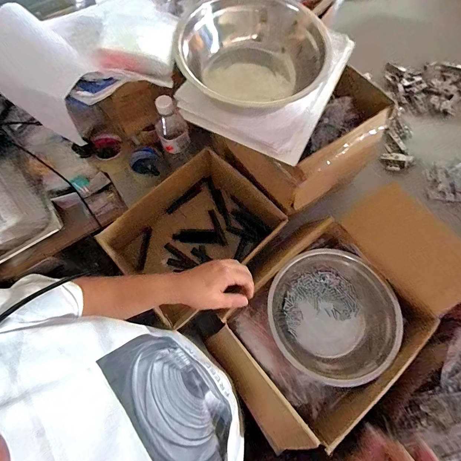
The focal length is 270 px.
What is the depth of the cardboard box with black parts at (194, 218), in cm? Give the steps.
Edges: (157, 315), (271, 201)
True span ≈ 36.8 cm
Span in pixels = √((271 − 157)² + (315 − 201)²) = 161 px
Distance = focal length × true span / span in pixels = 270 × 36.8 / 161 = 61.7 cm
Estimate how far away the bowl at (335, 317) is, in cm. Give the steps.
Edges: (335, 249), (335, 386)
True span ≈ 27.9 cm
Span in pixels = 386 − 249 = 137 px
Distance = focal length × true span / span in pixels = 270 × 27.9 / 137 = 55.0 cm
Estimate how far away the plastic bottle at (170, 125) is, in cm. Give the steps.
Edges: (159, 95), (181, 152)
True span ≈ 13.1 cm
Span in pixels = √((181 − 159)² + (152 − 95)²) = 61 px
Distance = focal length × true span / span in pixels = 270 × 13.1 / 61 = 58.0 cm
